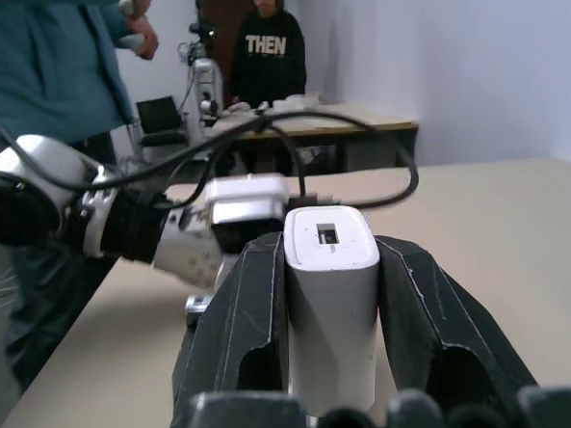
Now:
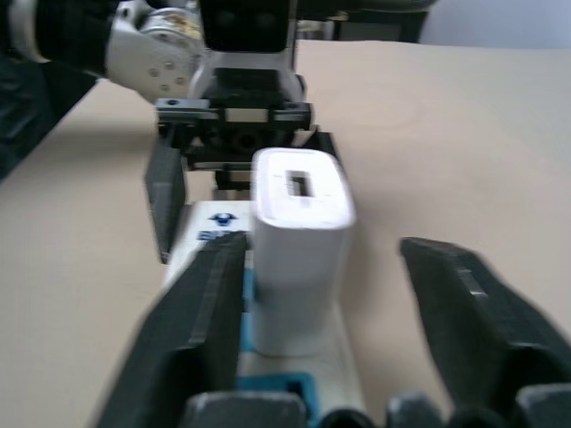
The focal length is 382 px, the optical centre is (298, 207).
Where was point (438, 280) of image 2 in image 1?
on the gripper
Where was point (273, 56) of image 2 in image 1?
hidden
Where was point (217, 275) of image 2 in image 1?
on the gripper
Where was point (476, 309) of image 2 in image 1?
on the gripper
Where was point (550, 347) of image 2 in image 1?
on the gripper
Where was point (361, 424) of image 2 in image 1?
on the gripper
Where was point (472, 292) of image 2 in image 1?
on the gripper
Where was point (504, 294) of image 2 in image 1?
on the gripper
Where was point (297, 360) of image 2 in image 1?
out of view
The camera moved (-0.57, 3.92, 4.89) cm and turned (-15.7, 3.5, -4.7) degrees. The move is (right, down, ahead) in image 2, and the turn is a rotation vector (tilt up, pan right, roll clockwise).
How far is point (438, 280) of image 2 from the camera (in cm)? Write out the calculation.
Same point in image 1: it moves with the camera, so can't triangulate
Depth by eye ≈ 8.2 cm
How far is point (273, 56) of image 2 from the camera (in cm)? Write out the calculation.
Same point in image 1: hidden, so can't triangulate
Depth by eye ≈ 17.7 cm
